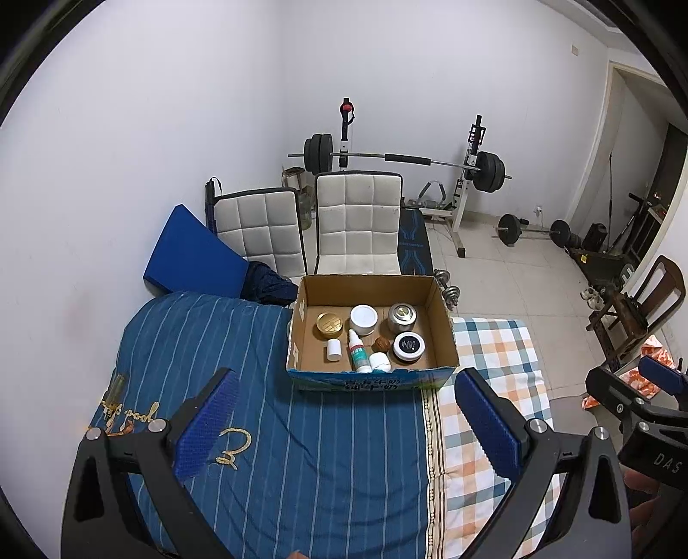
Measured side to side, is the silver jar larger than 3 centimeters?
yep
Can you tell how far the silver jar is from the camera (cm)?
around 60.5 centimeters
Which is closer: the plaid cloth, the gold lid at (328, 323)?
the plaid cloth
